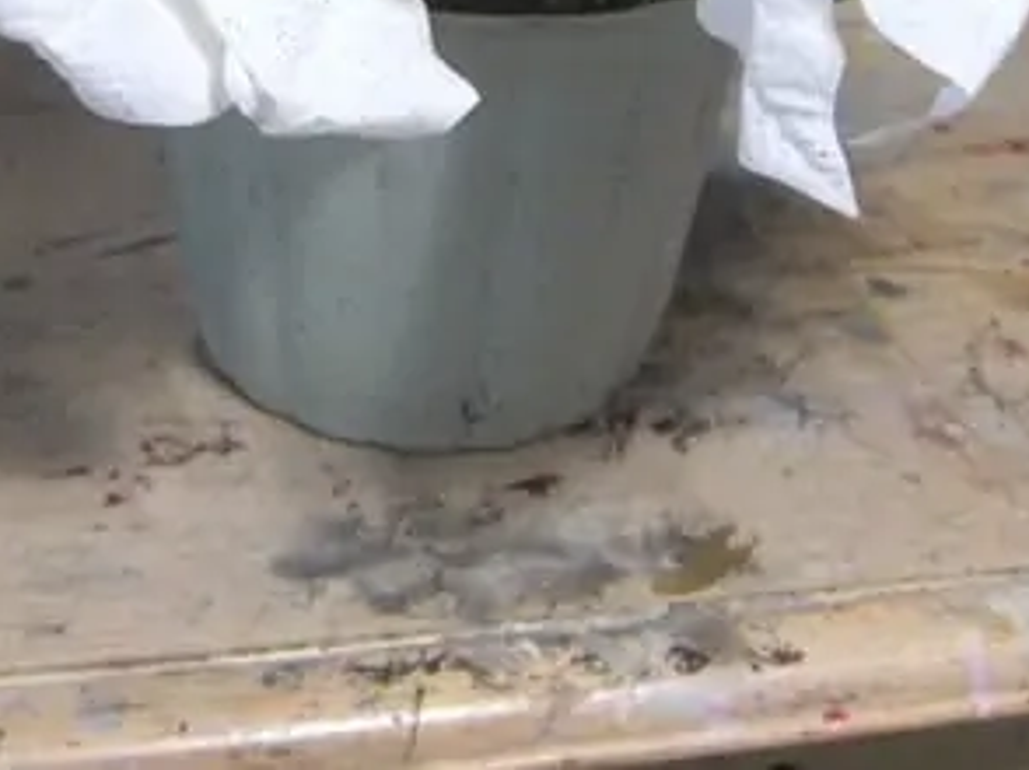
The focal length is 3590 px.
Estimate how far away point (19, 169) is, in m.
1.325
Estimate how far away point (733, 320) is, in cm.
125.1
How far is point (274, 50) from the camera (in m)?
1.014
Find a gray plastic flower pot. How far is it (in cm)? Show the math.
Location: (463, 239)
Opposite edges: (211, 351), (729, 85)
Size in pixels = sqrt((729 - 211)**2 + (351 - 85)**2) = 582 px
Physical size ~ 18.4 cm
Distance = focal length * physical size / size in pixels = 3590 * 18.4 / 582 = 113.5 cm
